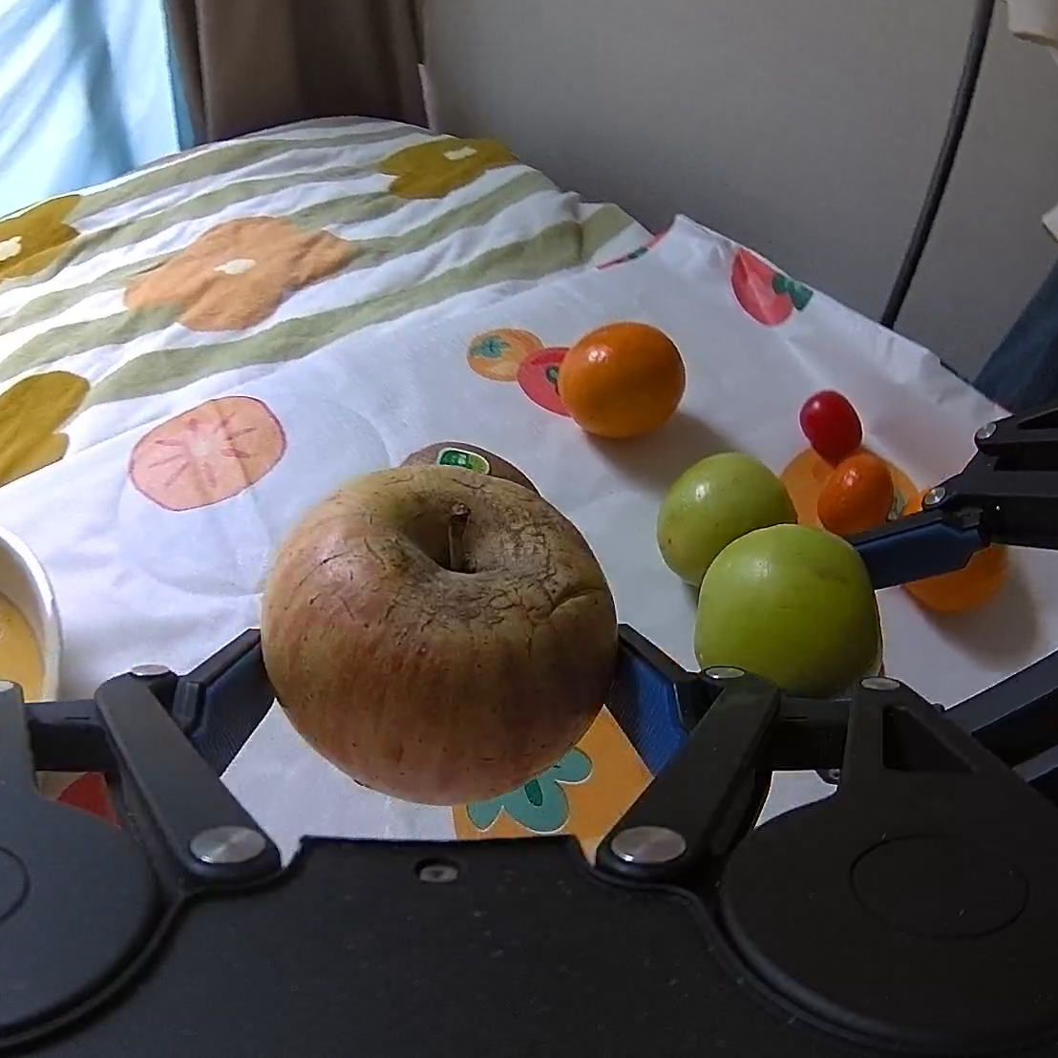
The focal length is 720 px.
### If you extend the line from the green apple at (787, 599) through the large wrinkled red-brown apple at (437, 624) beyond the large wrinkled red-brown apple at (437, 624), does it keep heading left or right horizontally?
left

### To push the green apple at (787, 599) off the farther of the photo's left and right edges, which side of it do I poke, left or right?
right

